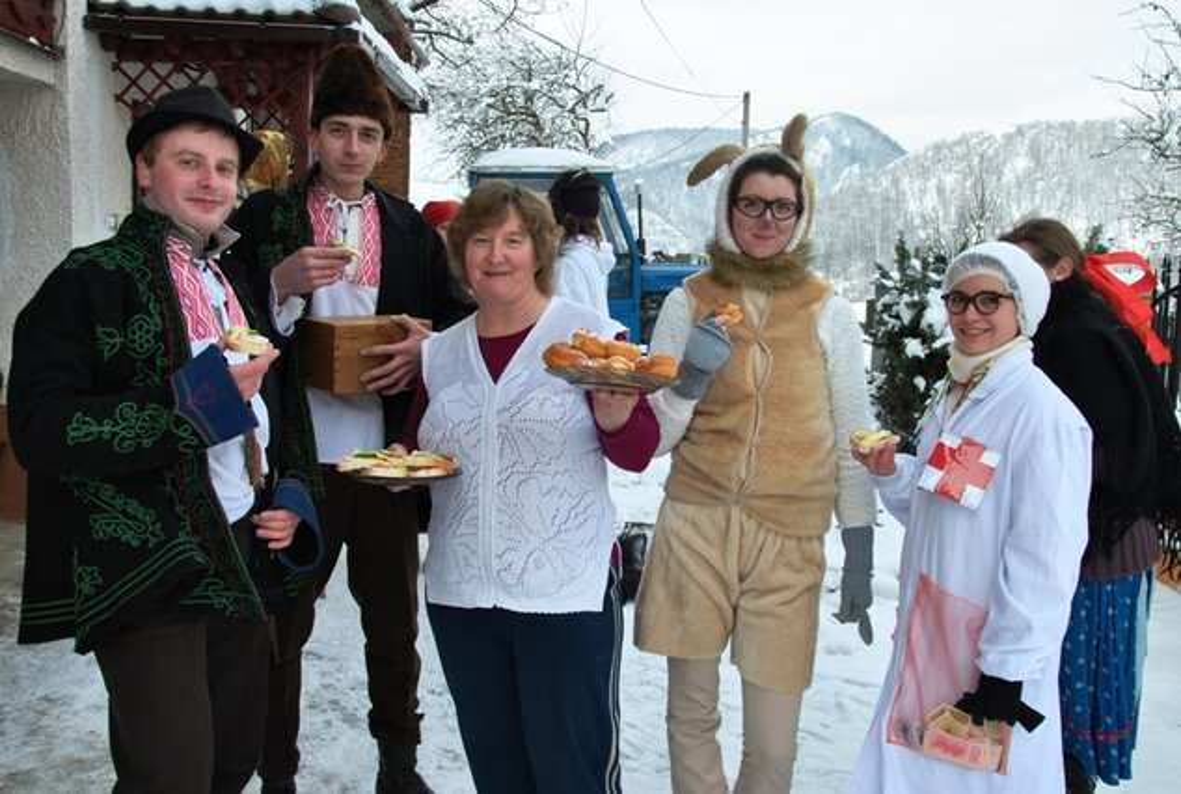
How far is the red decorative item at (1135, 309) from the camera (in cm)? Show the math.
Edge pixels: (1086, 256), (1170, 361)
Physical span ≈ 43.4 cm
Apparent span = √((1170 − 1086)² + (361 − 256)²) = 134 px
Focal length ≈ 960 px
Distance = focal length × physical span ÷ apparent span = 960 × 43.4 ÷ 134 = 310.9 cm
